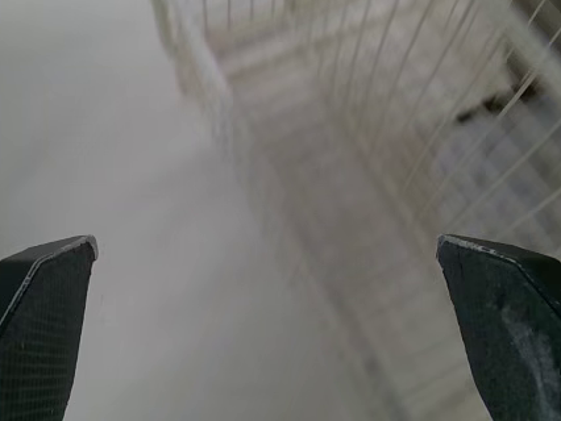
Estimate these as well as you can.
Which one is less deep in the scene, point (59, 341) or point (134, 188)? point (59, 341)
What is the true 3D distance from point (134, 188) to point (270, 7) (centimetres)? 14.3 centimeters
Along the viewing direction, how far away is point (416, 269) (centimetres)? 25.8 centimeters
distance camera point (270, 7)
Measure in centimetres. 31.8 centimeters
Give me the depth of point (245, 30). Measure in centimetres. 31.1 centimeters
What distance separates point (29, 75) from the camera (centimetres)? 29.2 centimeters
